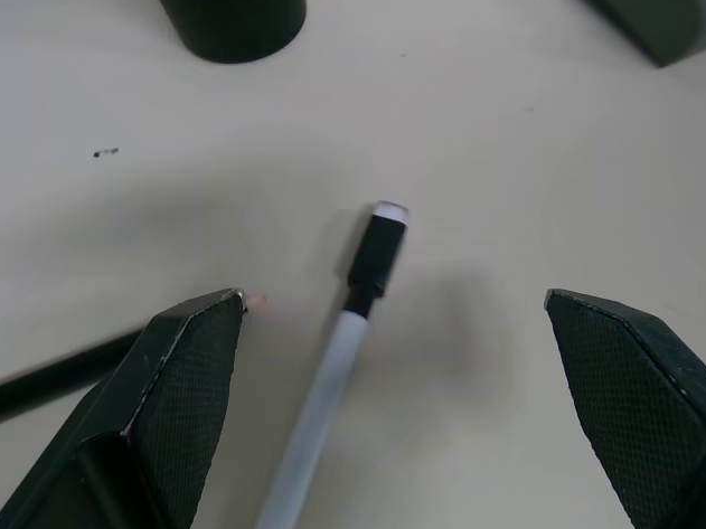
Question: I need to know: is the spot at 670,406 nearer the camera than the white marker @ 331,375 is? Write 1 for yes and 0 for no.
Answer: 1

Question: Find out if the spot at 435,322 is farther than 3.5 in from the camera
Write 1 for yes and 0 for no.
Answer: 1

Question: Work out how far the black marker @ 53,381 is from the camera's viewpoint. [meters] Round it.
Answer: 0.13 m.

